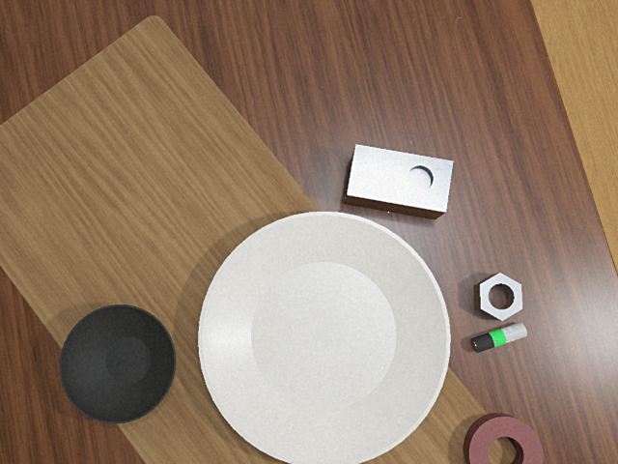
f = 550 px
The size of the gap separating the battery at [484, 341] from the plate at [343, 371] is 3.0 cm.
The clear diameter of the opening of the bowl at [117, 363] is 10.1 cm.
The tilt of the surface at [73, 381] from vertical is 37°.
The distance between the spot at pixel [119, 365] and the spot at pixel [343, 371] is 21.2 cm.
